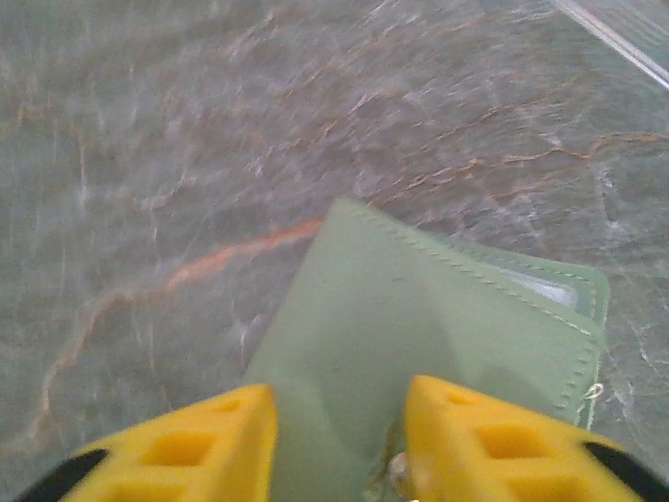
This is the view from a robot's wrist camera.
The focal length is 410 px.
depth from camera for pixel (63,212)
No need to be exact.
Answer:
Roughly 13 centimeters from the viewpoint.
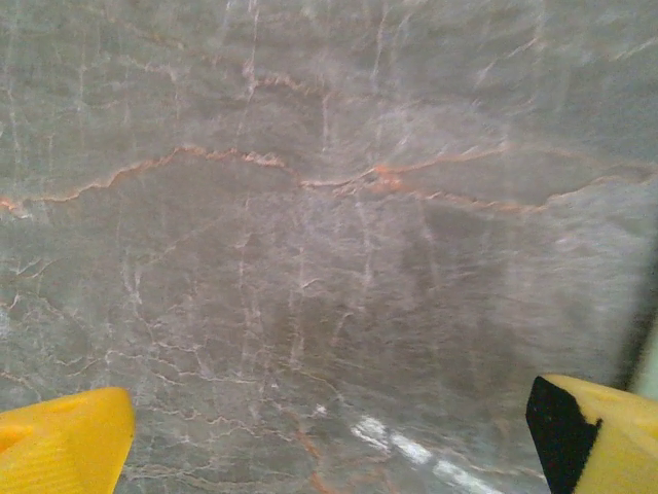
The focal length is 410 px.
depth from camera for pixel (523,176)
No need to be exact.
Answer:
Roughly 12 centimeters from the viewpoint.
